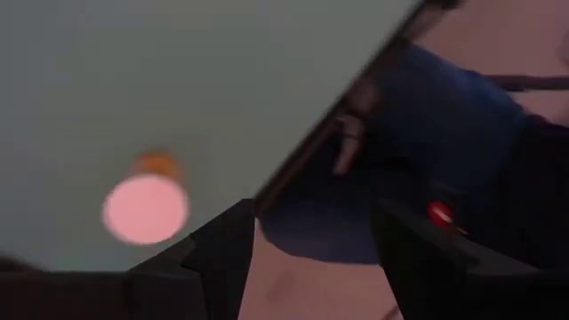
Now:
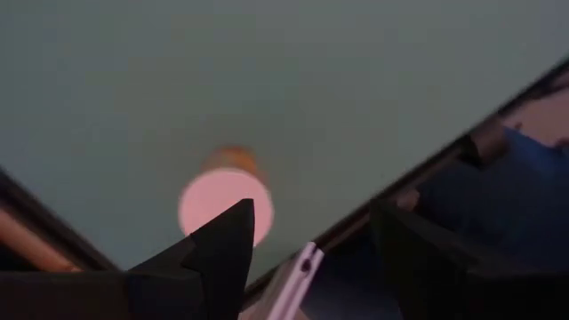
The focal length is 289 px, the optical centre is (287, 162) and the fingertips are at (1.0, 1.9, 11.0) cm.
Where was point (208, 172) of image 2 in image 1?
[129, 180]
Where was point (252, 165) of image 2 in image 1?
[172, 166]
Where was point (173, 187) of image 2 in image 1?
[96, 195]
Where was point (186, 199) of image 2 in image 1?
[112, 209]
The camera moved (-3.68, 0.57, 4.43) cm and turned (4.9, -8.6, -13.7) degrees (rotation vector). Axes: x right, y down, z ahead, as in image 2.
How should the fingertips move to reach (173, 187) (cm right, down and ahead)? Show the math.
Same point in image 1: (96, 195)
Lens distortion: too large to triangulate
Depth: about 21.2 cm
Right of the camera = (x - centre x) * depth / focal length = (173 - 287) * 21.2 / 289 = -8.4 cm
Down from the camera = (y - centre y) * depth / focal length = (187 - 162) * 21.2 / 289 = 1.8 cm
Offset = (right, down, depth) - fingertips = (-8.4, 1.8, 21.2) - (1.0, 1.9, 11.0) = (-9.4, -0.1, 10.2) cm
If I closed now, would that point be between the fingertips? no
